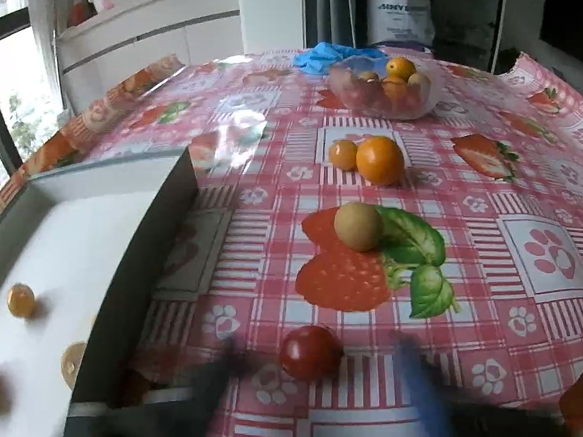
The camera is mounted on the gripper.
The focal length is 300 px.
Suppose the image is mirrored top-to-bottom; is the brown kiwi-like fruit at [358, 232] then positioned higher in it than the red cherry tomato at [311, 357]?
no
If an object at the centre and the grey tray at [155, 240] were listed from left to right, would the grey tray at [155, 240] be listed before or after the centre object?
before
